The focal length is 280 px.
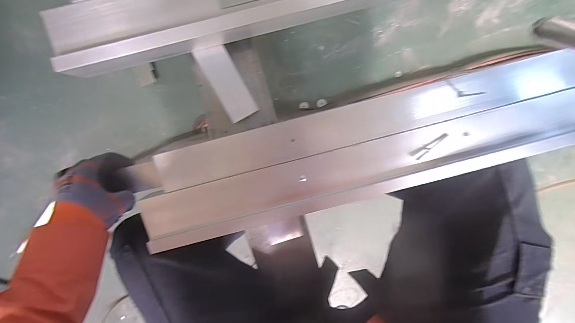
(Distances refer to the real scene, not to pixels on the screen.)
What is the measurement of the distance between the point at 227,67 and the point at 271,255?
298 millimetres

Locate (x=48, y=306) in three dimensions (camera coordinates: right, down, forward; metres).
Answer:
(-0.238, 0.144, 0.275)

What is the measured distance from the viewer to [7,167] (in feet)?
3.018

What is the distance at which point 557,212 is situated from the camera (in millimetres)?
1101

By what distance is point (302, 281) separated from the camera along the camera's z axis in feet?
1.511

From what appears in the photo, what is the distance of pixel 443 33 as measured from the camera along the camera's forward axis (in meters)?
0.918

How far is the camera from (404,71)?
90.8 cm

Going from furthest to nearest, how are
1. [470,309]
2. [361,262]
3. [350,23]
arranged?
[361,262]
[350,23]
[470,309]

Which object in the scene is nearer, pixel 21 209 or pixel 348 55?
pixel 348 55

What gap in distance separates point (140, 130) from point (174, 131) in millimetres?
111

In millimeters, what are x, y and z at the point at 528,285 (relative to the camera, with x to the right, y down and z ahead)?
(307, 158, 351)

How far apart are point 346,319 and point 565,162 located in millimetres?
1072

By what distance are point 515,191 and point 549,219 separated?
105.7cm

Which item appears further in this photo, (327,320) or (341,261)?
(341,261)

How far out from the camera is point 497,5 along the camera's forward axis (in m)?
0.911

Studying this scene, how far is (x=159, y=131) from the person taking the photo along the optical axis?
93.5 centimetres

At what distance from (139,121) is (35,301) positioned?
752 millimetres

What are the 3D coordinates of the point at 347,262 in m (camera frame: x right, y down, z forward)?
(0.222, 0.374, 1.022)

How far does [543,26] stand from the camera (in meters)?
0.253

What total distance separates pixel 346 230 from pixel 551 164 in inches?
30.94

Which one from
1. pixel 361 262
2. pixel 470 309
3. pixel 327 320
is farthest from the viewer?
pixel 361 262

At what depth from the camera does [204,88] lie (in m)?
0.400
